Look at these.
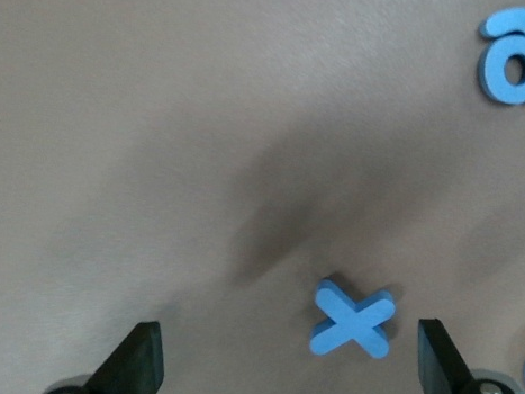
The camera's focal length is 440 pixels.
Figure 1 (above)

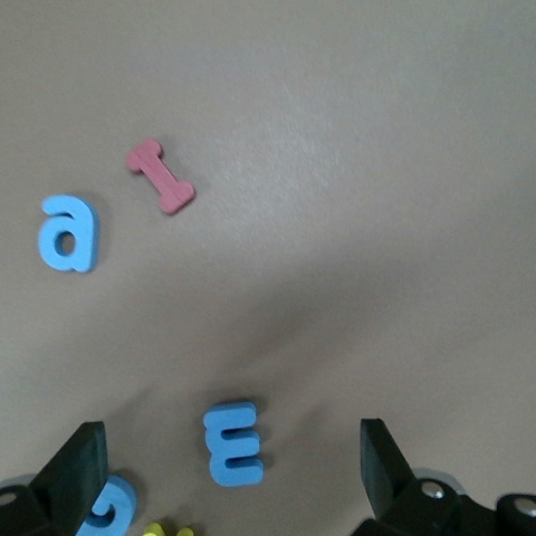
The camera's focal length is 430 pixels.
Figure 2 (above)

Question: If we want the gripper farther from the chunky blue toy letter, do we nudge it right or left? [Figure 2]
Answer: Right.

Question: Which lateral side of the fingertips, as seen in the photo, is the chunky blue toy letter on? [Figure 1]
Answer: Right.

